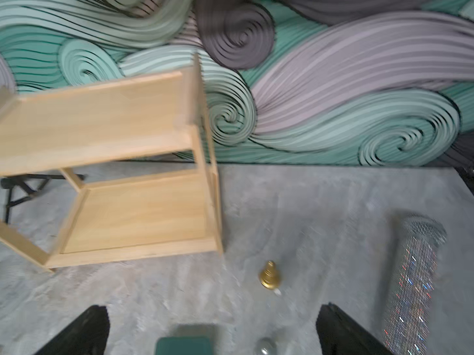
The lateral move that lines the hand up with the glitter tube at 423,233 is 12.3 inches right.
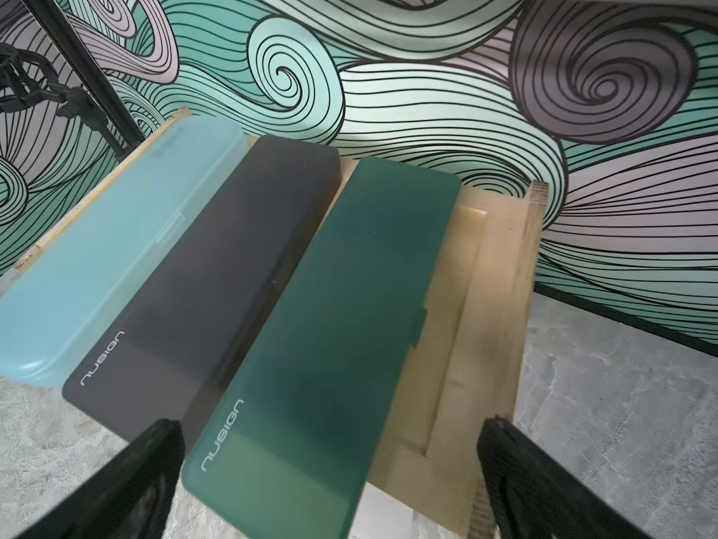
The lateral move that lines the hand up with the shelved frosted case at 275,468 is 0.8 inches left.
